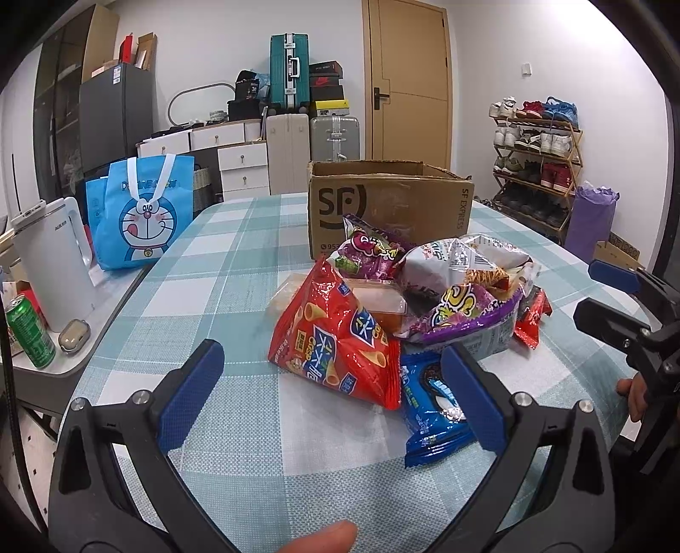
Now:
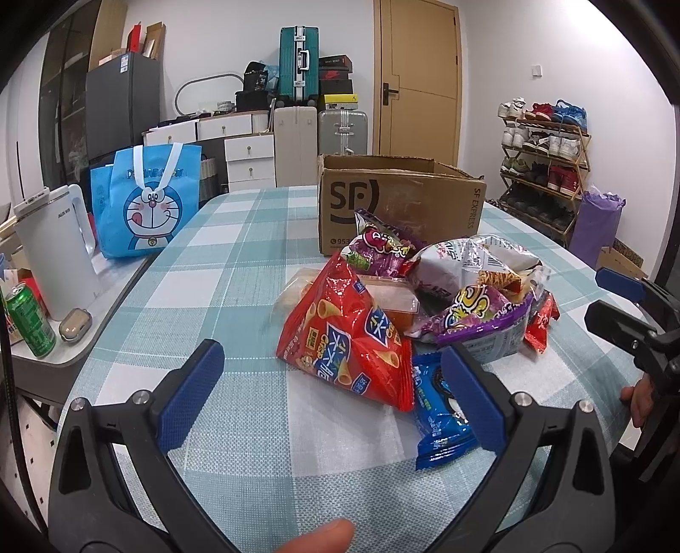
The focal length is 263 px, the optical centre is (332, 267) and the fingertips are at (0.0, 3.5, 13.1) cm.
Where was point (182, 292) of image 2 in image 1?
[177, 300]
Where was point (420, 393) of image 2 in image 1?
[408, 391]
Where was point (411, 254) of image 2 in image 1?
[400, 256]
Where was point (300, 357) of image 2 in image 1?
[290, 360]
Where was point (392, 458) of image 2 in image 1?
[382, 457]
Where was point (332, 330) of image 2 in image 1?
[319, 332]
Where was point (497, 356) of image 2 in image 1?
[486, 353]
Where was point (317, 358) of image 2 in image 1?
[306, 360]
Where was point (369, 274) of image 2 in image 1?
[359, 277]
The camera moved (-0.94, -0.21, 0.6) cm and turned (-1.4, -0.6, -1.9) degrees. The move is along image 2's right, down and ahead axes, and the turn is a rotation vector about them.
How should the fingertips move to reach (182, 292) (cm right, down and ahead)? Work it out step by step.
In image 1: (177, 300)
Lens distortion: too large to triangulate
Estimated depth ≈ 30.7 cm
Right of the camera ≈ -19.9 cm
Down from the camera ≈ 3.4 cm
Offset = (right, down, depth) - fingertips = (-19.9, 3.4, 30.7) - (0.0, 3.5, 13.1) = (-19.9, -0.1, 17.6) cm
Would closing now pinch that exact spot? no
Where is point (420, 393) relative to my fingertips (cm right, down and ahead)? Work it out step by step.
In image 1: (408, 391)
Lens distortion: too large to triangulate
Estimated depth ≈ 16.2 cm
Right of the camera ≈ 6.2 cm
Down from the camera ≈ 8.9 cm
Offset = (right, down, depth) - fingertips = (6.2, 8.9, 16.2) - (0.0, 3.5, 13.1) = (6.2, 5.4, 3.1) cm
Would closing now pinch that exact spot? no
